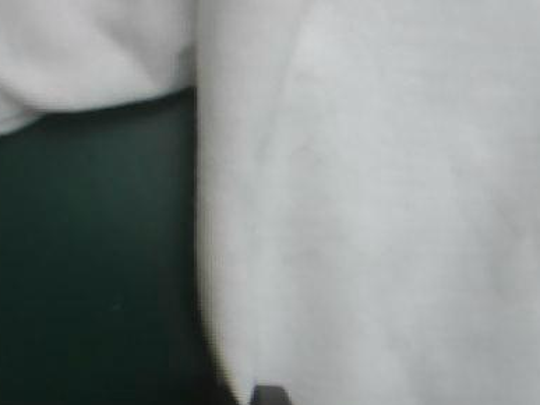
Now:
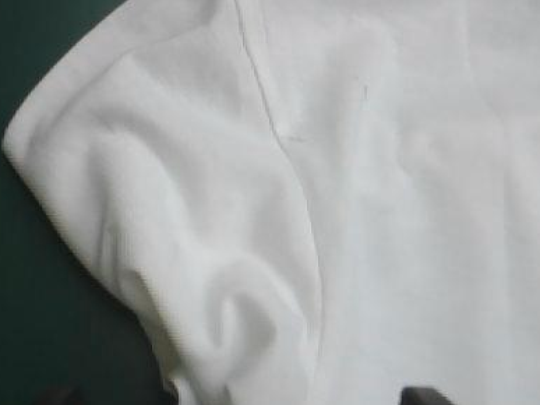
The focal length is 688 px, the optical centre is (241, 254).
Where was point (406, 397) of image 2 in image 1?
on the gripper
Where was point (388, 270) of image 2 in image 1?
out of view
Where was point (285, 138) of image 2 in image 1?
out of view
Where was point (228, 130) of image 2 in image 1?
out of view
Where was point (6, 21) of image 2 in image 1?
out of view
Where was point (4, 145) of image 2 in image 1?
out of view
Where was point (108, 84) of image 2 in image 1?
out of view
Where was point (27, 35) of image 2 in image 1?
out of view
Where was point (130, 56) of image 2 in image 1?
out of view
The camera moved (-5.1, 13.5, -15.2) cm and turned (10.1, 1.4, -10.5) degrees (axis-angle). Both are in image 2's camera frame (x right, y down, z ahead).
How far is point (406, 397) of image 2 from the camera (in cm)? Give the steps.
Match in image 1: it moves with the camera, so can't triangulate
Estimated depth ≈ 11.4 cm
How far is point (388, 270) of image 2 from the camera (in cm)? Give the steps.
Match in image 1: out of view, so can't triangulate
Estimated depth ≈ 23.9 cm
